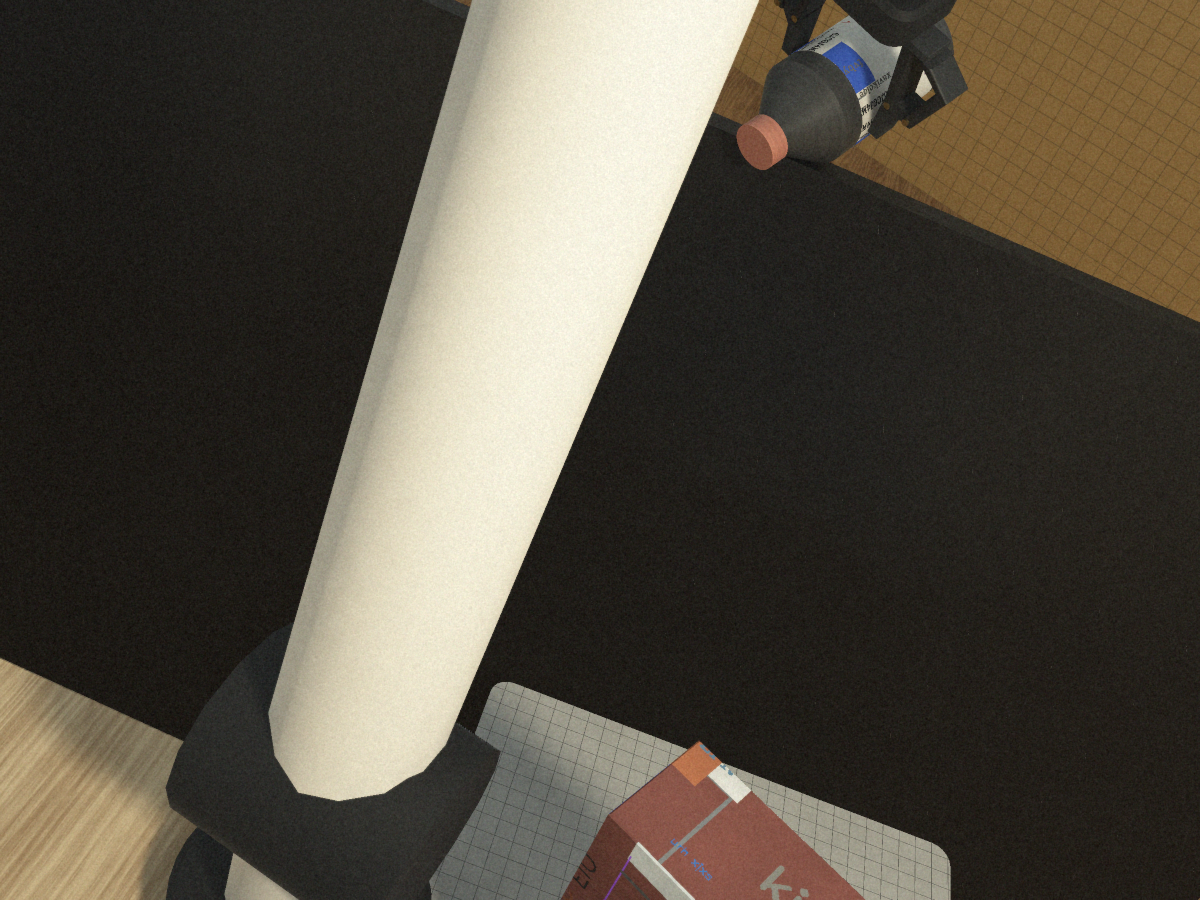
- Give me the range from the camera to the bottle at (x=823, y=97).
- It's about 736 mm away.
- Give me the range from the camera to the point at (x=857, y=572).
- It's about 946 mm away.
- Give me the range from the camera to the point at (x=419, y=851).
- It's about 536 mm away.
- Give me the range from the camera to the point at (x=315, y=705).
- It's about 507 mm away.
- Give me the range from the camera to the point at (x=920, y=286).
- It's about 801 mm away.
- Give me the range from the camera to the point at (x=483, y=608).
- It's about 481 mm away.
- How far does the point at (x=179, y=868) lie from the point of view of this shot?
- I'd say 640 mm.
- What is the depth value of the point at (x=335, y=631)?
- It's 483 mm away.
